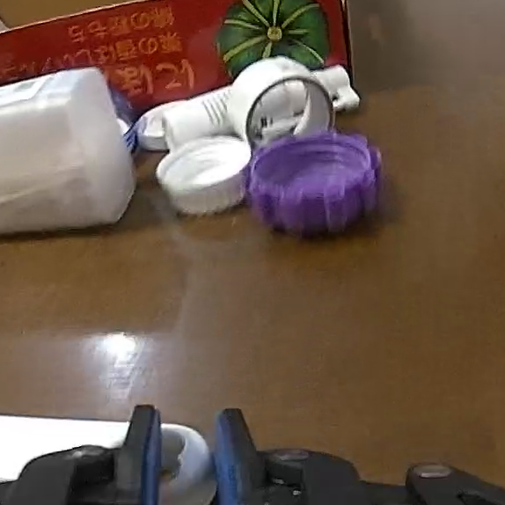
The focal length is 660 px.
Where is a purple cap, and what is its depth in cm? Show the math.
Location: (307, 185)
Edges: (247, 183), (378, 183)
Apparent size = 378 - 247 = 131 px
Actual size ≈ 5.0 cm
Depth = focal length × actual size / apparent size = 660 × 5.0 / 131 = 25.2 cm
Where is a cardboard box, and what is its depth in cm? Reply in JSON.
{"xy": [171, 18], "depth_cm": 32.4}
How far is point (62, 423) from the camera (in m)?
0.170
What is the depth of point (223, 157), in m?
0.279
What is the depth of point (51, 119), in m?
0.255
